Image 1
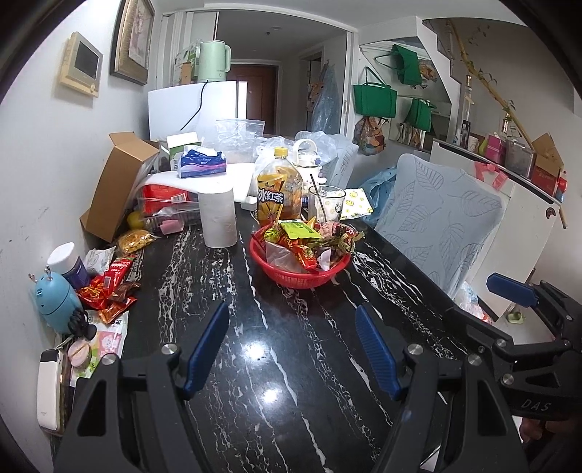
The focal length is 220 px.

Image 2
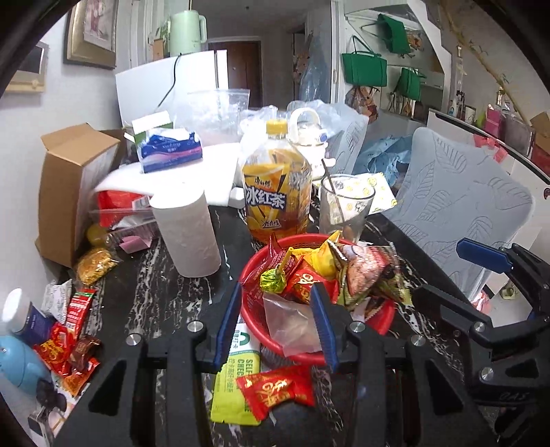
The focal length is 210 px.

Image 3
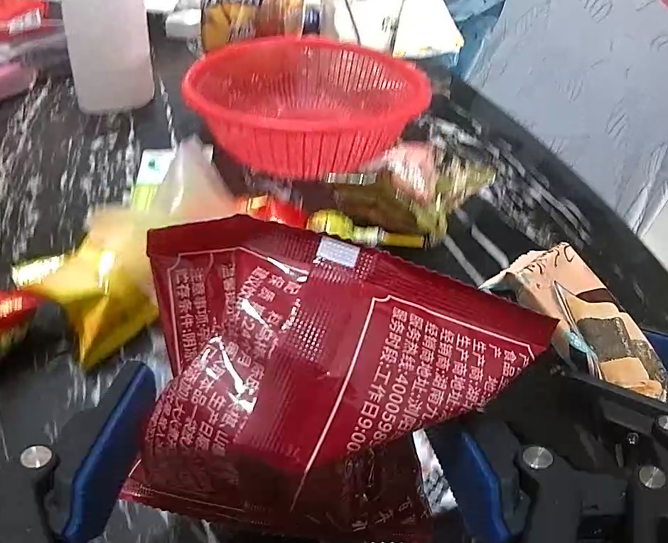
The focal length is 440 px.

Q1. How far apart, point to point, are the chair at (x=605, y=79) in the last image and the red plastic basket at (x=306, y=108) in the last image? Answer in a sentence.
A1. That's roughly 0.489m.

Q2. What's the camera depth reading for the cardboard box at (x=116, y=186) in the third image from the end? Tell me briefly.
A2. Looks like 0.387m.

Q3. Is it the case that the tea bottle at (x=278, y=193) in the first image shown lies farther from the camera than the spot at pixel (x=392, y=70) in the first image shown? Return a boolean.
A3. False

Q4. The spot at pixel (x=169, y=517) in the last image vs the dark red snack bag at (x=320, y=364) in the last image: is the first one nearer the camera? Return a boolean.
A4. False

